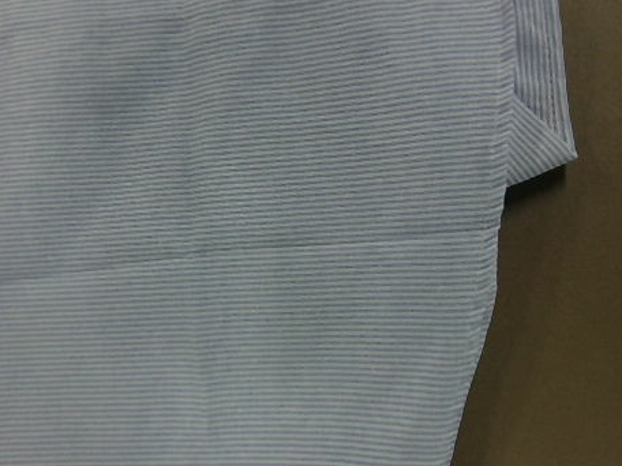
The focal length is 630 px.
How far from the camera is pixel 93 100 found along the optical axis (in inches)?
10.94

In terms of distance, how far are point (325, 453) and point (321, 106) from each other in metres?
0.14

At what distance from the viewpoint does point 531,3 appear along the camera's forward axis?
24.9 centimetres

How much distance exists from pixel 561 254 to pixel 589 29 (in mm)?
93

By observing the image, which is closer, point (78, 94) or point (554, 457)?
point (554, 457)

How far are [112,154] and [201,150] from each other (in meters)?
0.04

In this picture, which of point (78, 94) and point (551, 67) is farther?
point (78, 94)

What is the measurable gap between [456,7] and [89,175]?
17.1 cm

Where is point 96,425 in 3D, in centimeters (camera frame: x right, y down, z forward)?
(-9.1, 8.2, 27.5)

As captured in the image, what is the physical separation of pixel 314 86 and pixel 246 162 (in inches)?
1.65

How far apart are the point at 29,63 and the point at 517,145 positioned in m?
0.21

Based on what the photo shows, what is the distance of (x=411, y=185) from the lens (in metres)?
0.25

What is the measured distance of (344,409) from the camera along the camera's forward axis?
0.25 metres

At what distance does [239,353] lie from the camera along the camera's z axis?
26.6cm

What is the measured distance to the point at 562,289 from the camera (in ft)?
0.81

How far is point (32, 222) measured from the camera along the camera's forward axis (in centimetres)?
28.4

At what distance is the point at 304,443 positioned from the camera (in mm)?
257

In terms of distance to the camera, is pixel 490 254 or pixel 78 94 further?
pixel 78 94

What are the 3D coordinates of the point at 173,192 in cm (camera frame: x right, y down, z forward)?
(-5.8, -1.7, 27.1)

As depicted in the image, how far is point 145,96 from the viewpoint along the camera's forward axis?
0.27 m

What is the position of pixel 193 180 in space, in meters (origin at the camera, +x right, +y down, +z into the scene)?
(-0.049, -0.022, 0.268)
